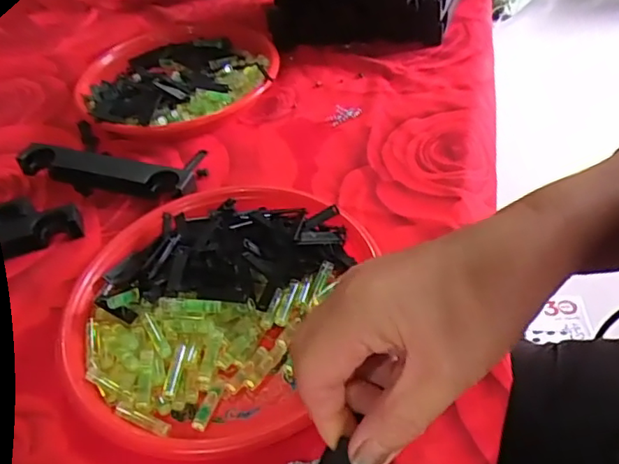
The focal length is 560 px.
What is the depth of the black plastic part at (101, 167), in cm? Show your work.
Edge pixels: (17, 162), (204, 171)
Physical size ~ 18.6 cm
Apparent size = sqrt((204 - 17)**2 + (171 - 162)**2) = 187 px
Distance = focal length * physical size / apparent size = 560 * 18.6 / 187 = 55.7 cm
